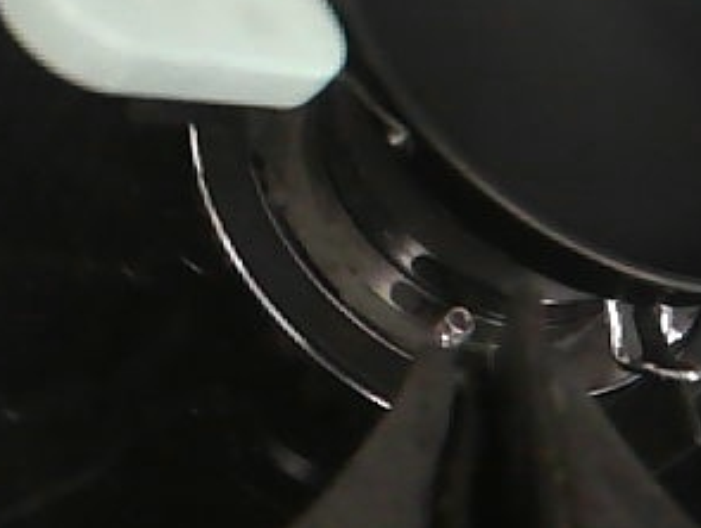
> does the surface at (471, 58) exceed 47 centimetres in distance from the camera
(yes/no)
No.
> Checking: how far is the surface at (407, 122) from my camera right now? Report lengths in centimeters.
23.9
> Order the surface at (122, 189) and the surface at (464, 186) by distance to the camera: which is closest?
surface at (464, 186)
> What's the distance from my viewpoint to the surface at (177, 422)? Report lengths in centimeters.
28.4
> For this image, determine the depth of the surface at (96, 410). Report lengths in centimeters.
27.9
